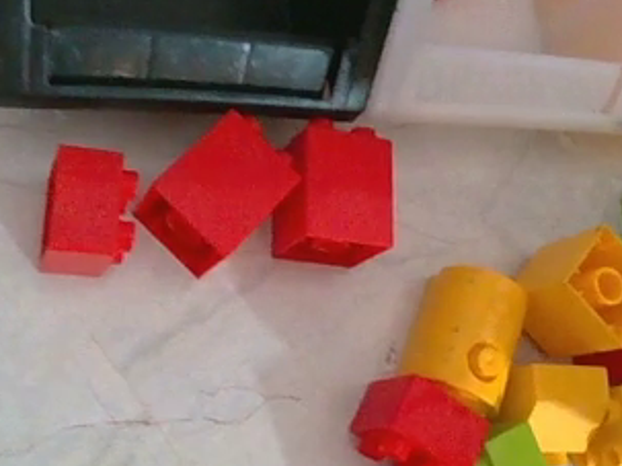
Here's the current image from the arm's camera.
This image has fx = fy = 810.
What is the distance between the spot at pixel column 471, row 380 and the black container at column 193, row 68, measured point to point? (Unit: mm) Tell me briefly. Just about 134 mm.
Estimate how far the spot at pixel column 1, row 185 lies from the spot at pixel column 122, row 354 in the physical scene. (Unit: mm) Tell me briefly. It's about 65 mm.
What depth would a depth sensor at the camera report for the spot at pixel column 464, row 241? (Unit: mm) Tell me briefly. It's about 315 mm away.
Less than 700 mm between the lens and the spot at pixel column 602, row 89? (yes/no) Yes.
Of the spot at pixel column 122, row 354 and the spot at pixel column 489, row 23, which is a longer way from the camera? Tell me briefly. That would be the spot at pixel column 489, row 23.
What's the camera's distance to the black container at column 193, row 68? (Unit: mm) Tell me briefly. Somewhere near 248 mm.
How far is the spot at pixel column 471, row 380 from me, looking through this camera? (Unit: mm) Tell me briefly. About 266 mm.
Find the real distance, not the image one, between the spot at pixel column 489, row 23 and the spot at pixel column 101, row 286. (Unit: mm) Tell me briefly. roughly 200 mm
